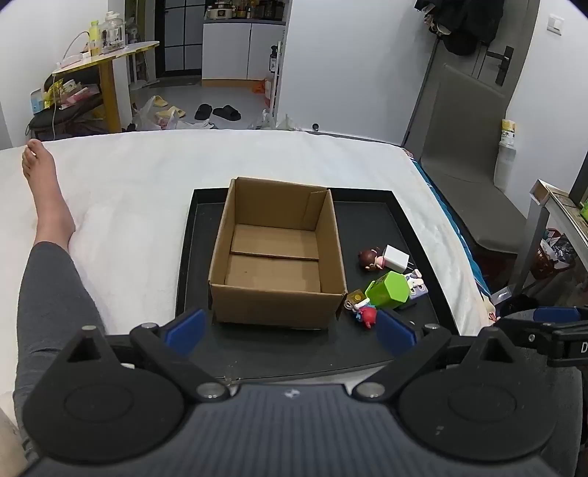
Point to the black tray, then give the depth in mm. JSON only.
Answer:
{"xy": [371, 211], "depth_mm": 551}

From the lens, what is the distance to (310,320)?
0.325 m

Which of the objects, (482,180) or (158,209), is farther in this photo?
(482,180)

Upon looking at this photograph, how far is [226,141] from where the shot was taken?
0.706m

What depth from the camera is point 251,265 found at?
41.4 cm

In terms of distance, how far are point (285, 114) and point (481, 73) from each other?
1.193 m

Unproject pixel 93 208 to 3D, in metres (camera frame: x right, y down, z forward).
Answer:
(-0.433, -0.084, 0.482)

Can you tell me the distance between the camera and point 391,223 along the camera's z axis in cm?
53.8

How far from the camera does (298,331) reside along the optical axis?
14.26 inches

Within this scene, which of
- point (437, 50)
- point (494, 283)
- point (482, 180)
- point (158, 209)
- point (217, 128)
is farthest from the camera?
point (217, 128)

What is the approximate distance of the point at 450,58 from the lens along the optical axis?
108.4cm

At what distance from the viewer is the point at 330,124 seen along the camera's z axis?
1.666m

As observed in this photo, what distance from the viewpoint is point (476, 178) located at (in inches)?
35.00

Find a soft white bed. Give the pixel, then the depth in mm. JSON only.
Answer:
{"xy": [147, 184], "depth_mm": 551}

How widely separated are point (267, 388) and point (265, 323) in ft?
0.920

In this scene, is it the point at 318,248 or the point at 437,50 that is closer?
the point at 318,248

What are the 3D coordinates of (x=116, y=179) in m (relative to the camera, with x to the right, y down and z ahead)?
(-0.424, -0.164, 0.553)

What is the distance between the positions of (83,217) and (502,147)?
1.383 metres

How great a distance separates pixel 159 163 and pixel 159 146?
3.94 inches
